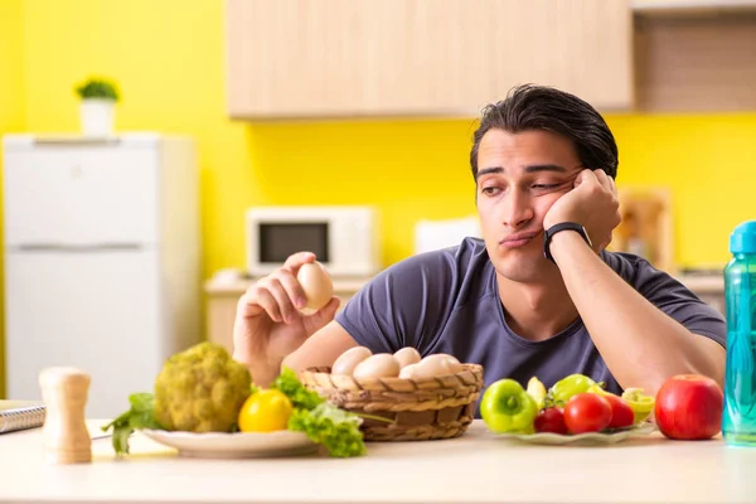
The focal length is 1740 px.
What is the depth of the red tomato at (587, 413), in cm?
202.4
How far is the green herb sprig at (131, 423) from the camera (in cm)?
196.0
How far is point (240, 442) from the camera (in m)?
1.927
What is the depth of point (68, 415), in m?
1.939
